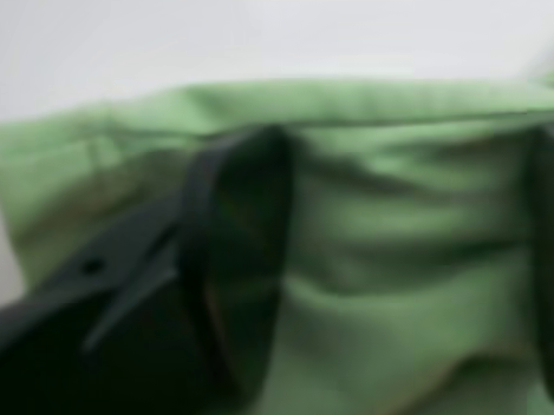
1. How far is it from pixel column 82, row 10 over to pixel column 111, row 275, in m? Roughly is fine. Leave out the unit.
0.06
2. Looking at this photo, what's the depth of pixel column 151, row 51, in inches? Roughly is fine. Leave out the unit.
5
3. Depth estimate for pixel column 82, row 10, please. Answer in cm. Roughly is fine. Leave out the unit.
12
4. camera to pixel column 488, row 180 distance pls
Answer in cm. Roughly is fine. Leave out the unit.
11
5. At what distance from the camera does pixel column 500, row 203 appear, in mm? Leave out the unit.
106
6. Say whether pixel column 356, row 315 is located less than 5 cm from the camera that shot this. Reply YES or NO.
NO
